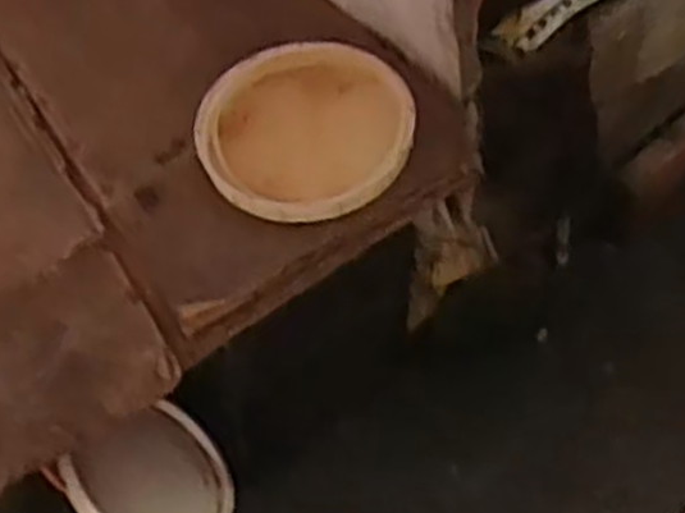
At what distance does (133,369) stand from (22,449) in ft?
0.431

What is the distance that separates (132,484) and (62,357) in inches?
15.65

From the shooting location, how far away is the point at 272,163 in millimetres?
1069

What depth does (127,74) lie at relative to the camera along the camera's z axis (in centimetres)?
119.1

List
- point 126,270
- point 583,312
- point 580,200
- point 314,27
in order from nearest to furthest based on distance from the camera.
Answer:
point 126,270 < point 314,27 < point 580,200 < point 583,312

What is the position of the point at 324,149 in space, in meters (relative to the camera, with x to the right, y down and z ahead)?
(-0.019, -0.113, 1.070)

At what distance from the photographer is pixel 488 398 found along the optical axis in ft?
5.191

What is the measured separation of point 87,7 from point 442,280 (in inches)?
22.72

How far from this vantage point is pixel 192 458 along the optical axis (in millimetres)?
1428

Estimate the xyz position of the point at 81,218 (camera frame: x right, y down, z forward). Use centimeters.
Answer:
(-28.3, -4.2, 109.1)

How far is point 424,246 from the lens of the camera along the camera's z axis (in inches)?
52.93

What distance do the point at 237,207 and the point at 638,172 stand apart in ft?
2.521

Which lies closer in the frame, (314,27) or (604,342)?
(314,27)

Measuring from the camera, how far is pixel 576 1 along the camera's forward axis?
1.244m

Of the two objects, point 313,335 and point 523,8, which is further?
point 313,335

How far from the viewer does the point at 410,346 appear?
1.557 m

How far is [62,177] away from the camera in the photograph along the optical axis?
1122 mm

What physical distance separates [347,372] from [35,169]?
0.598 m

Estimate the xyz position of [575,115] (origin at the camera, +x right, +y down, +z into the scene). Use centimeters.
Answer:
(28.9, -17.5, 127.5)

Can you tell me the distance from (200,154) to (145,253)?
123mm

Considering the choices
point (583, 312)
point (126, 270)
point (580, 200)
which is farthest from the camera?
point (583, 312)

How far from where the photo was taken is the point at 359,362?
1534 mm
